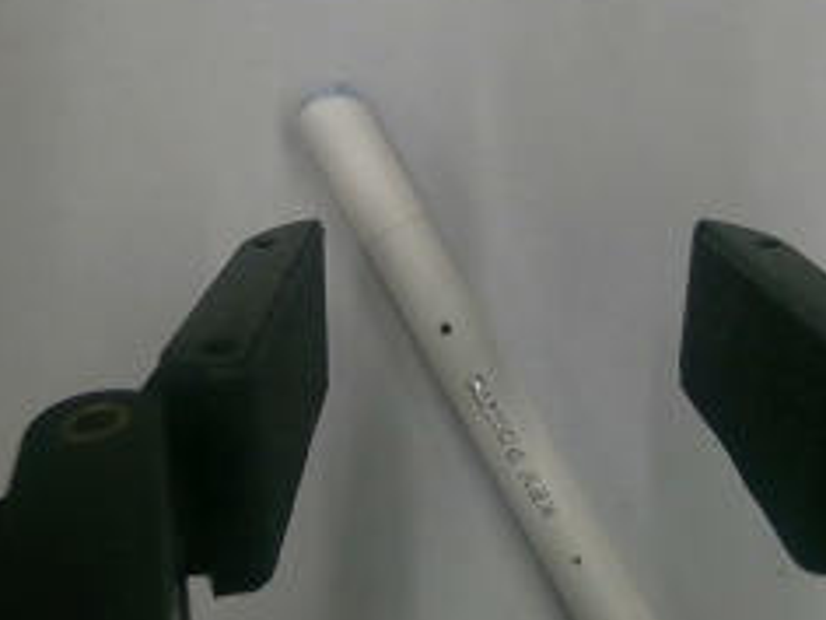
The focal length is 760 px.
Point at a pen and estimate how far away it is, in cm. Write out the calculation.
Pixel: (456, 348)
Endpoints: (448, 395), (503, 364)
Span in pixels = √((503 − 448)² + (395 − 364)²) = 63 px
Real span ≈ 1.1 cm
Depth = focal length × real span / span in pixels = 760 × 1.1 / 63 = 13.3 cm
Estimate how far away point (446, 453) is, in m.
0.14
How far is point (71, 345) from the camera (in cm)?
13.6
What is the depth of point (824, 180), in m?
0.16
